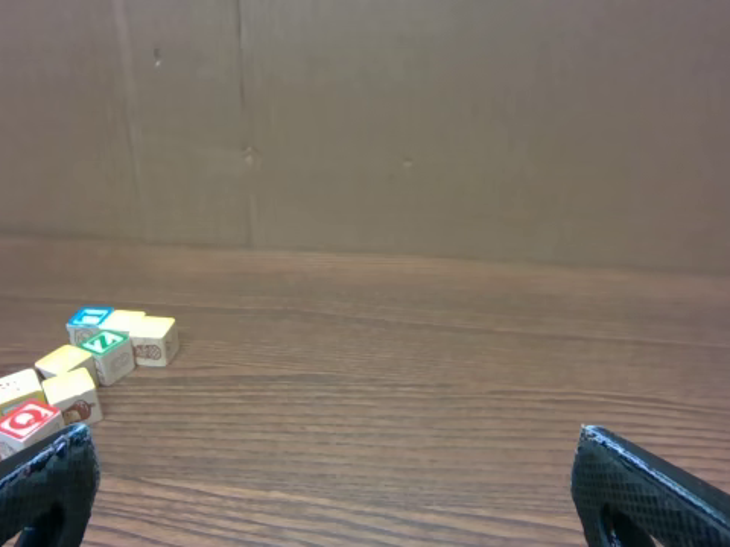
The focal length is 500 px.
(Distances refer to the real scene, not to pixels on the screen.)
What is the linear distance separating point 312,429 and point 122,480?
0.422 ft

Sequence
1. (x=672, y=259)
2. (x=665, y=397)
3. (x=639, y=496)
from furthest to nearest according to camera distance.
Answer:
1. (x=672, y=259)
2. (x=665, y=397)
3. (x=639, y=496)

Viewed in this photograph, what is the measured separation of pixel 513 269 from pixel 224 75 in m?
0.41

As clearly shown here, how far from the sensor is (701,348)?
47.6cm

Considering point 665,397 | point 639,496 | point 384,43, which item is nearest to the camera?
point 639,496

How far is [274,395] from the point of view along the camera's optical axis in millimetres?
384

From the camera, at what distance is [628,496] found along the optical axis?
0.08 m

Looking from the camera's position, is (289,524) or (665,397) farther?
(665,397)

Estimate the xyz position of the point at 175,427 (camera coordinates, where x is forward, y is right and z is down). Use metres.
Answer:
(0.346, -0.136, 0.111)

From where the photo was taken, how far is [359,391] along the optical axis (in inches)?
15.59

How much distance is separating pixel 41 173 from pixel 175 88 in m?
0.23

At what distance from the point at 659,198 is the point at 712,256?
0.11 metres

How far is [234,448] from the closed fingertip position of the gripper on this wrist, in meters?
0.27

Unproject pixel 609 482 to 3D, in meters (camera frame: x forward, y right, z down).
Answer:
(0.086, 0.041, 0.035)

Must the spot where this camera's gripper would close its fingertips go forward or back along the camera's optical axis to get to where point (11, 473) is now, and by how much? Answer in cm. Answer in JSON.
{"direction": "back", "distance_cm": 2.6}

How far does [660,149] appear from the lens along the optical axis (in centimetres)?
57.2

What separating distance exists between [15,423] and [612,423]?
0.42 metres

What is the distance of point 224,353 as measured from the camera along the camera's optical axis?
43.1 cm

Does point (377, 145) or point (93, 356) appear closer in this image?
point (93, 356)

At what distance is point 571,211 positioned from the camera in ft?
2.00

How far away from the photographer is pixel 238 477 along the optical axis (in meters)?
0.31

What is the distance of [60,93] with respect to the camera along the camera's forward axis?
57.3cm

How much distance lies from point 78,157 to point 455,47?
1.571 feet

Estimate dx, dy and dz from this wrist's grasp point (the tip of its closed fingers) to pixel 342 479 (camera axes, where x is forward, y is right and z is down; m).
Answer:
(0.221, -0.008, 0.098)

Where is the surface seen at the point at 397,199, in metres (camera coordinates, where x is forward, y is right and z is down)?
(0.610, 0.039, -0.091)

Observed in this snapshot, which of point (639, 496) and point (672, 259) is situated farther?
point (672, 259)

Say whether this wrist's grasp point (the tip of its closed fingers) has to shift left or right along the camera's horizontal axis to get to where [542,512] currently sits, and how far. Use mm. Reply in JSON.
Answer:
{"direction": "right", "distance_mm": 112}
